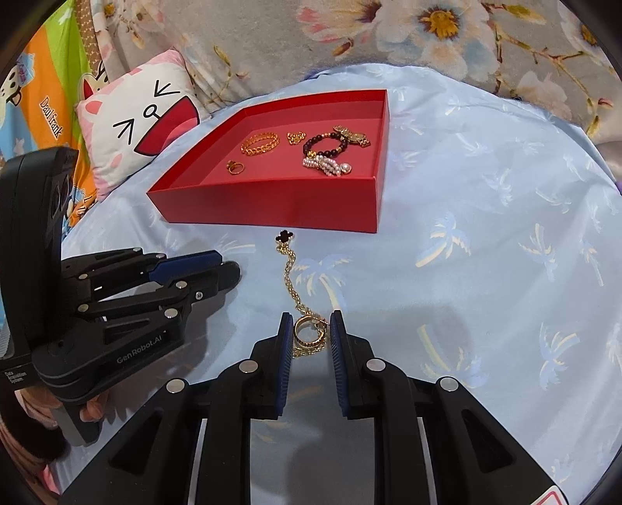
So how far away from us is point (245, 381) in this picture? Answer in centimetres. 7.0 centimetres
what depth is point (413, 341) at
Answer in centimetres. 12.2 centimetres
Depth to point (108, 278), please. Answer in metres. 0.117 metres
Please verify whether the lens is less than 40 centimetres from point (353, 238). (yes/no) yes
